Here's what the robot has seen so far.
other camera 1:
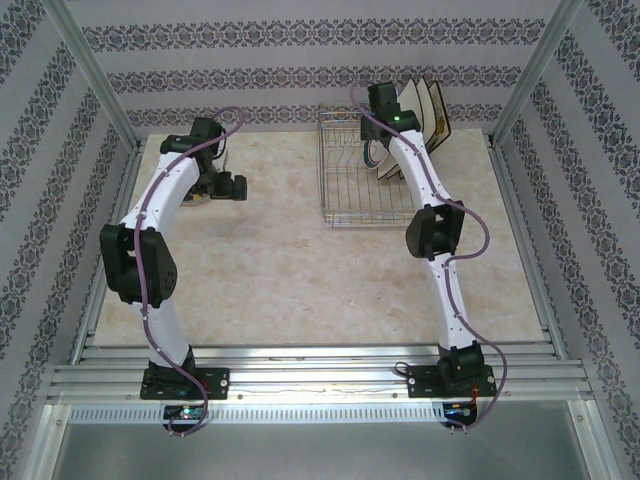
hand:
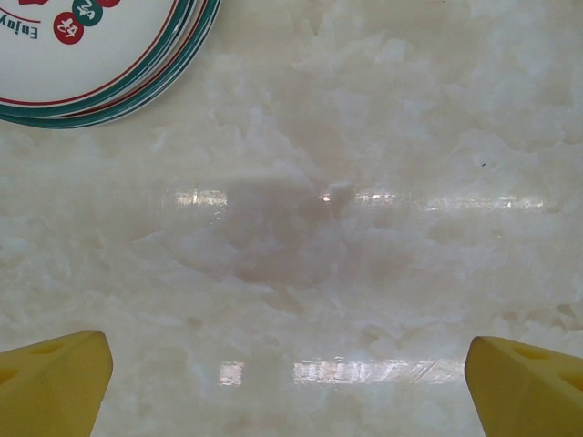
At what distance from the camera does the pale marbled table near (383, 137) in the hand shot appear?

approximately 225 mm

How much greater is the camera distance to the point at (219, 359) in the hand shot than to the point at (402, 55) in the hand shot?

approximately 34 mm

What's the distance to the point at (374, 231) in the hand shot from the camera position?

approximately 234 mm

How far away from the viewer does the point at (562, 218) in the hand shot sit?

approximately 231 mm

